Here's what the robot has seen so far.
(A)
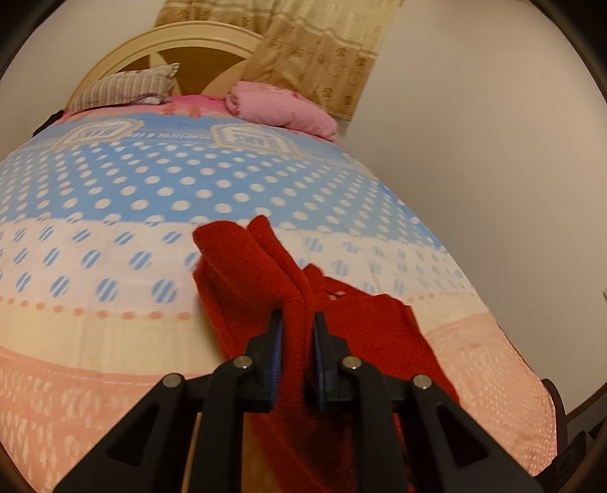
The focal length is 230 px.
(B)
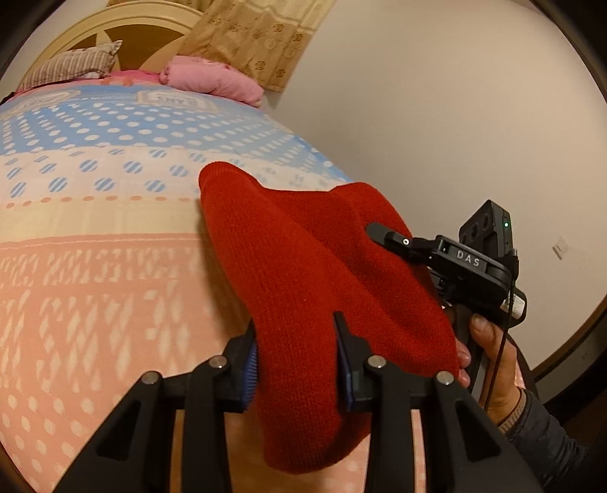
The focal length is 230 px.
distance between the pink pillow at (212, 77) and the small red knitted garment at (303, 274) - 117 cm
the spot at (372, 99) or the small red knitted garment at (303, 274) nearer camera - the small red knitted garment at (303, 274)
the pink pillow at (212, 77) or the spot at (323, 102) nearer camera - the pink pillow at (212, 77)
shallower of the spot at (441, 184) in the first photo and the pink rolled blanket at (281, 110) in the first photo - the pink rolled blanket at (281, 110) in the first photo
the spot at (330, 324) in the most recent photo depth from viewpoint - 10 cm
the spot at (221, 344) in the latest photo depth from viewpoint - 16 cm
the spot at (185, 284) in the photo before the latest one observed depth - 24 cm
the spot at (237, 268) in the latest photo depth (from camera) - 12 cm
